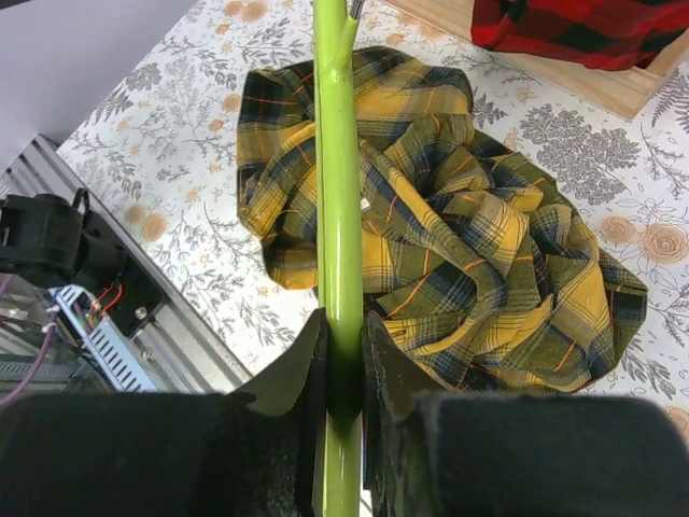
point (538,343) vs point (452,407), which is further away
That's point (538,343).
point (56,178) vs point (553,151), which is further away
That's point (56,178).
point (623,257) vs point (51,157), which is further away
That's point (51,157).
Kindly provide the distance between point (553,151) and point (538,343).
Somewhere around 23.0 cm.
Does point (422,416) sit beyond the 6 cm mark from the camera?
no
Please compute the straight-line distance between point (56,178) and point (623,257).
I'd say 75.3 cm.
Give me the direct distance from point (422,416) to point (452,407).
About 0.7 cm, straight-line.
